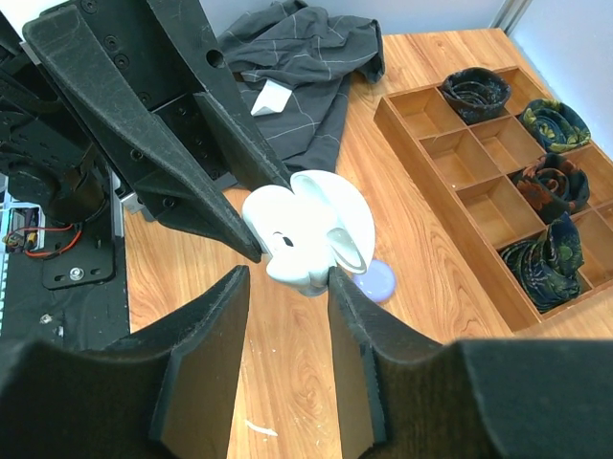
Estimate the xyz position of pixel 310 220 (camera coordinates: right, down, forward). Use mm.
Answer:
(3, -3, 143)

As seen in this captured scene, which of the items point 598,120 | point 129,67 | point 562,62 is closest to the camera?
point 129,67

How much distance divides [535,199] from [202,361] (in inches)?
19.04

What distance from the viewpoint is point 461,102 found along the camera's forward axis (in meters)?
0.498

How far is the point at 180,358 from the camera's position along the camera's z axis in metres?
0.066

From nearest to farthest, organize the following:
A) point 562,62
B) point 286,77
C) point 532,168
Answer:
point 532,168 → point 286,77 → point 562,62

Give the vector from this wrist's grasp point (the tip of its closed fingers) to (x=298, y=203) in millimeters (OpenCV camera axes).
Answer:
(4, -29, -5)

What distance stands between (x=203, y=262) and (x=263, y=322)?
98 millimetres

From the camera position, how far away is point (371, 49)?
1.744 ft

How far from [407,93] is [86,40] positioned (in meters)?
0.471

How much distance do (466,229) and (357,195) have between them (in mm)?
356

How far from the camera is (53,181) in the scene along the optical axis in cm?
32.1

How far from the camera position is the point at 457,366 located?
0.035 metres

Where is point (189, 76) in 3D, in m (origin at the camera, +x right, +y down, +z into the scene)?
(-0.053, -0.069, 0.170)

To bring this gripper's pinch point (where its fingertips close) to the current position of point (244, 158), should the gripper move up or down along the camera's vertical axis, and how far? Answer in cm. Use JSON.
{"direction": "up", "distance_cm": 5.1}

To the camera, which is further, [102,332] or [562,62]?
[562,62]

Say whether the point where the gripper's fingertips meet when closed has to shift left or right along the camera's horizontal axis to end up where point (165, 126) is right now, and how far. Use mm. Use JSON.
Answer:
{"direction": "left", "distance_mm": 51}

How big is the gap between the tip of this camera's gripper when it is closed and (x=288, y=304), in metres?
0.273

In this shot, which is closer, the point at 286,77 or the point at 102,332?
the point at 102,332

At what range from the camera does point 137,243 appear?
427mm

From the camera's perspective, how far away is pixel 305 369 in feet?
1.258

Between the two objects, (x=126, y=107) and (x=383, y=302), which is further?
(x=383, y=302)

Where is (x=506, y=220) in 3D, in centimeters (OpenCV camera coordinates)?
(27.2, -0.9, 49.7)

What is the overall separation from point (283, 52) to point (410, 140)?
220mm

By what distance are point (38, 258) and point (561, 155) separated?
0.636 metres

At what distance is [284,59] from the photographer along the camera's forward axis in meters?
0.527

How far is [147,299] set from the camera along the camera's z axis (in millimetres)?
398
